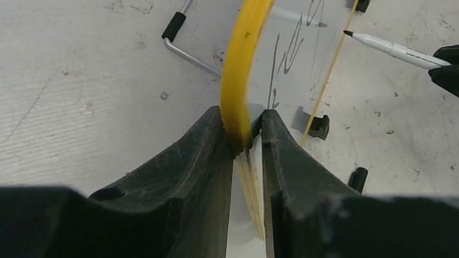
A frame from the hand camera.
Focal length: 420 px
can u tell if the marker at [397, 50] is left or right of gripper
Right, that's it.
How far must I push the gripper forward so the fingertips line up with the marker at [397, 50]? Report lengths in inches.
About 4.6 inches.
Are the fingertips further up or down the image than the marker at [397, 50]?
In the image, the fingertips appear further down.
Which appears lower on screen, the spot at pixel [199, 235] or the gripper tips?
In the frame, the spot at pixel [199, 235] appears lower than the gripper tips.
